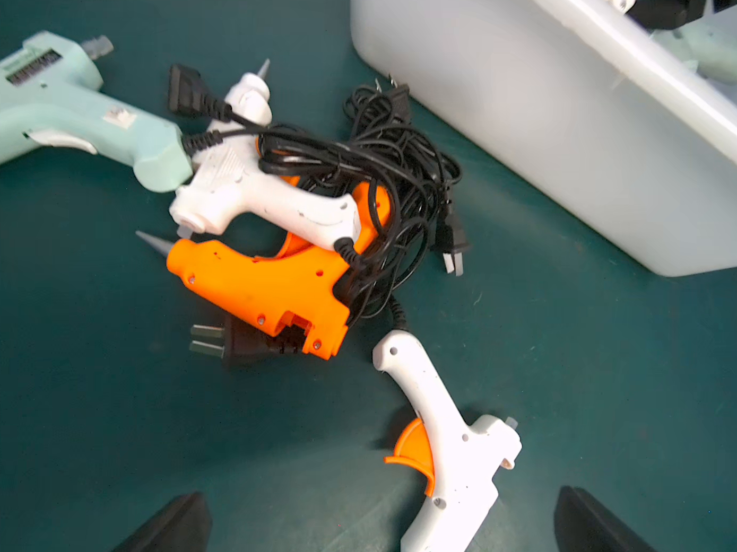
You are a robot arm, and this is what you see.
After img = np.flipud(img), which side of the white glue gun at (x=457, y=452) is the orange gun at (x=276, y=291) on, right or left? Left
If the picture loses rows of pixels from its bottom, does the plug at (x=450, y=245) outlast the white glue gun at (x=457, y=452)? Yes
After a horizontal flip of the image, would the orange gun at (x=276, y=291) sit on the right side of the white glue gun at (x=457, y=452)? Yes
